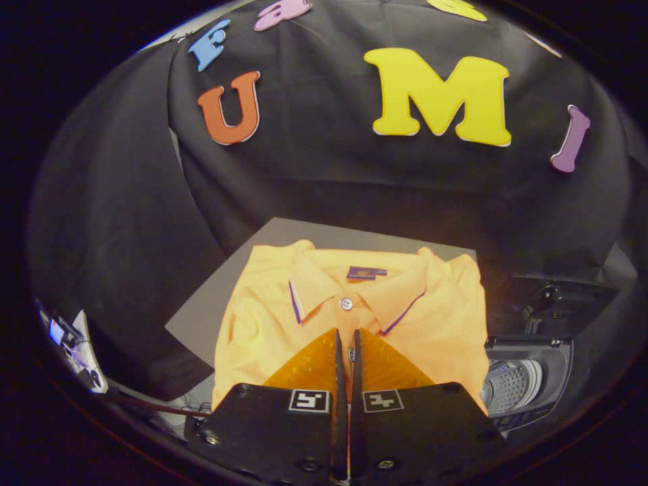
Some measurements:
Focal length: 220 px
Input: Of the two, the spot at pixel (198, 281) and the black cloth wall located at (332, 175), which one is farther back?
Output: the spot at pixel (198, 281)
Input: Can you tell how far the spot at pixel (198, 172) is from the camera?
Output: about 782 mm
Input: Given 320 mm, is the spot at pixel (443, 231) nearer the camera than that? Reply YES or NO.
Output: NO
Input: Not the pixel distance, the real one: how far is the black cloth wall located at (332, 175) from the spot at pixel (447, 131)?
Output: about 343 mm
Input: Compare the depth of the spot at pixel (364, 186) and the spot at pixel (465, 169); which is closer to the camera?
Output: the spot at pixel (465, 169)
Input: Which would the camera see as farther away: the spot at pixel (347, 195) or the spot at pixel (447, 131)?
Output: the spot at pixel (347, 195)
